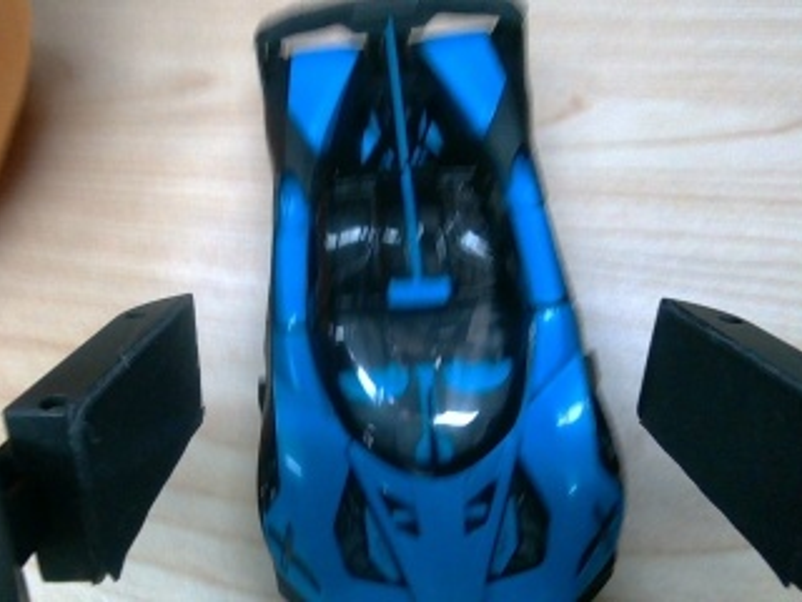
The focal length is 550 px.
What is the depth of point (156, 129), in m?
0.171
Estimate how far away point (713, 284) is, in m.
0.135
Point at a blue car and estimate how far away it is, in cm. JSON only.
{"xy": [442, 490], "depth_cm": 9.5}
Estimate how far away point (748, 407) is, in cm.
7.2
